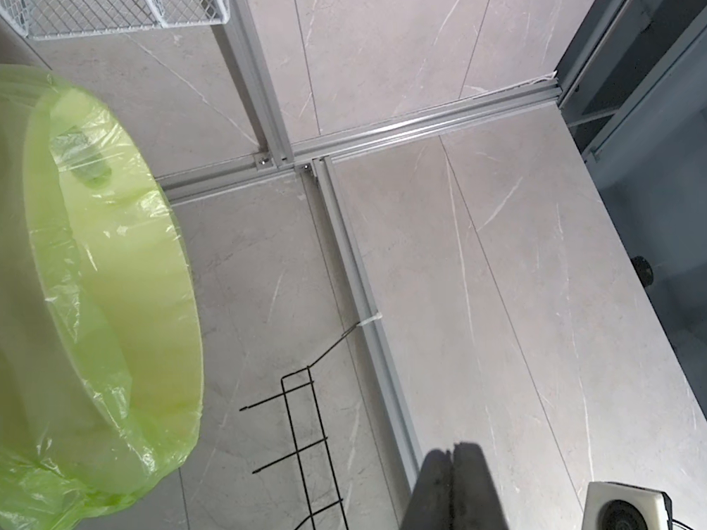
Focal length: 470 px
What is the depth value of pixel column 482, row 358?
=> 73.8cm
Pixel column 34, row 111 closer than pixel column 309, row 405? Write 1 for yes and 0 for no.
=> 1
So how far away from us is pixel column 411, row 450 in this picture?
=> 69.4cm
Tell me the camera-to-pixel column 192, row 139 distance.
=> 71.5cm
